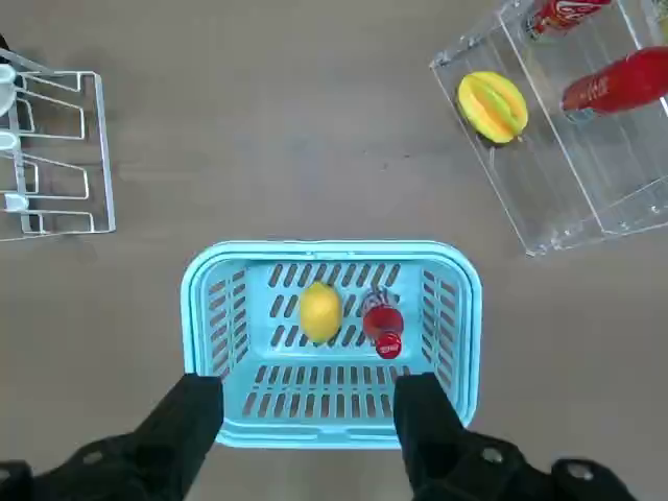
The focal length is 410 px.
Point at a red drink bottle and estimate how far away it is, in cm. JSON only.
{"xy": [634, 80], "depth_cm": 37.6}
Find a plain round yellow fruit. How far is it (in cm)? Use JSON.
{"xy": [320, 313], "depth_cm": 55.4}
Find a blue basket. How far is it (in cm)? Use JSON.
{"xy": [297, 394], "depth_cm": 53.2}
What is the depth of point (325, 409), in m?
0.505
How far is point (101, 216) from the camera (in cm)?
60.0
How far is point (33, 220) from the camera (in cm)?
60.1
